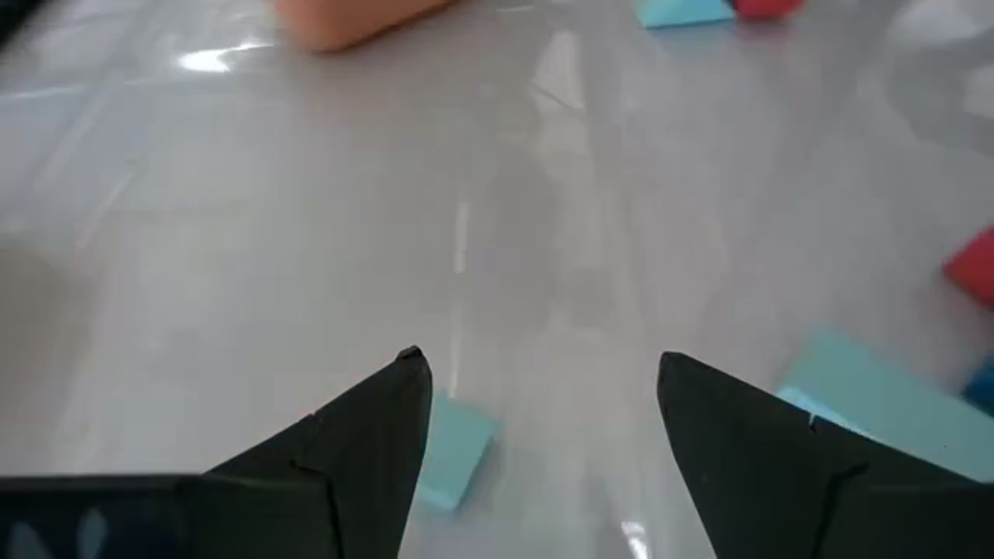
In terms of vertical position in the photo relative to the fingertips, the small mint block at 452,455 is further down.
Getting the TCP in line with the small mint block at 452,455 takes 2 centimeters left and 4 centimeters down.
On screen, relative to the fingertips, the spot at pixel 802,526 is lower.
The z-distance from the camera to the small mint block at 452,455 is 15 centimeters.
